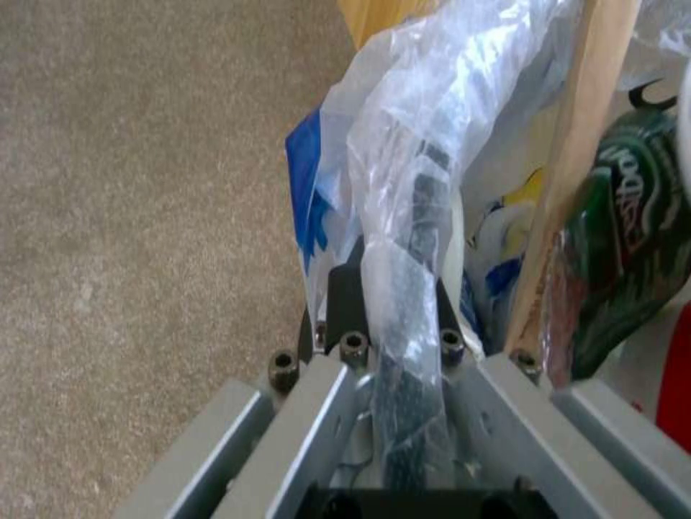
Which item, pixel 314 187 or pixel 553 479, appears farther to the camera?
pixel 314 187

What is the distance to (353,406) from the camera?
0.308 feet

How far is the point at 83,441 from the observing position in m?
0.35

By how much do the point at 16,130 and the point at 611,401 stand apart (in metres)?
0.59

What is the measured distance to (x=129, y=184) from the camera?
43.1cm

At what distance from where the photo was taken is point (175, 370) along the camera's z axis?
385 mm

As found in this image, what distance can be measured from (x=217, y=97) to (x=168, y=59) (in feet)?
0.27

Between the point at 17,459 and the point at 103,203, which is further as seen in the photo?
the point at 103,203

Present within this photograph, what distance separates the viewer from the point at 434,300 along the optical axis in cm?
10.7

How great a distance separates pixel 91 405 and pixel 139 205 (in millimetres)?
177

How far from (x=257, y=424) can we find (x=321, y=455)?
0.02 m

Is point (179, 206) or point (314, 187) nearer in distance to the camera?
point (314, 187)

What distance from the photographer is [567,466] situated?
65 millimetres

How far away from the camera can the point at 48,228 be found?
399 millimetres

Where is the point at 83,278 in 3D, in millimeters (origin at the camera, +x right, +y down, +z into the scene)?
(-293, 14, 392)

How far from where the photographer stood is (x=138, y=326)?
1.276 feet

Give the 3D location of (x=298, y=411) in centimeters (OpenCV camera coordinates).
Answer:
(-1.0, 2.5, 7.7)
